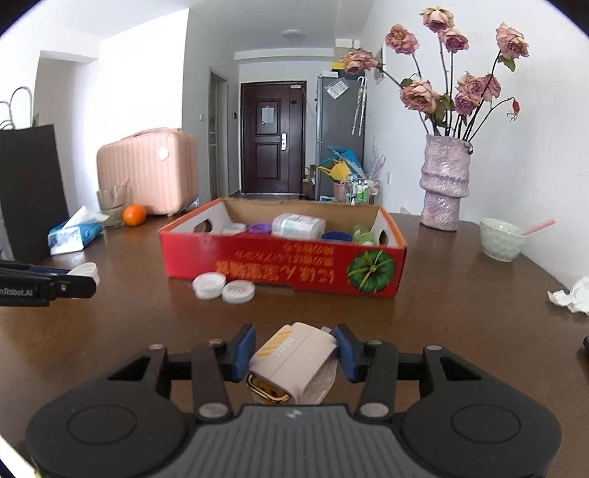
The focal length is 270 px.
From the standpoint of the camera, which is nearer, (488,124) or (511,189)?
(511,189)

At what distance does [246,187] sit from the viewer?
4.953m

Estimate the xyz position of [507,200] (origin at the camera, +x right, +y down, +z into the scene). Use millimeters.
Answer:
(584, -181, 576)

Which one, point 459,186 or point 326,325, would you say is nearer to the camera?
point 326,325

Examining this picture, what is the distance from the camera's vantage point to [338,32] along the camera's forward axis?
2.640 m

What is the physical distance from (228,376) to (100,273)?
0.423m

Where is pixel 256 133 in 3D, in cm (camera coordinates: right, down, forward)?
(-71.7, -239.7, 452.6)

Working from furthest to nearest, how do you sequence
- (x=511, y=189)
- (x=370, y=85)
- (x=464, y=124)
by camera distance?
(x=370, y=85) → (x=511, y=189) → (x=464, y=124)

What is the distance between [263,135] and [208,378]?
200.66 inches

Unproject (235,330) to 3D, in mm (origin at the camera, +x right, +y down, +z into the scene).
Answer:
(-63, 68, 276)

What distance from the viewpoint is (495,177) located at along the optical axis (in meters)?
0.622

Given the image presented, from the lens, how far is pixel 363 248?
0.311 meters

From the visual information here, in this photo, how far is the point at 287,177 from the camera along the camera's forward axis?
15.884 feet

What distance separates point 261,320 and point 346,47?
13.322 feet

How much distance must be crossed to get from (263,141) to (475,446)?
5123mm

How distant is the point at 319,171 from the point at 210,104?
188.5 cm

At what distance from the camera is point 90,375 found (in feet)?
0.627

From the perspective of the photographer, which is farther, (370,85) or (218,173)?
(218,173)

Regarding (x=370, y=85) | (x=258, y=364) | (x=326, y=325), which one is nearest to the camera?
(x=258, y=364)

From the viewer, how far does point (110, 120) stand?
2399 mm

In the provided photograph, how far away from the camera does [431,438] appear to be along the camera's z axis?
4.3 centimetres

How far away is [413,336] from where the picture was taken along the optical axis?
267 millimetres

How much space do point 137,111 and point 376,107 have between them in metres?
2.584
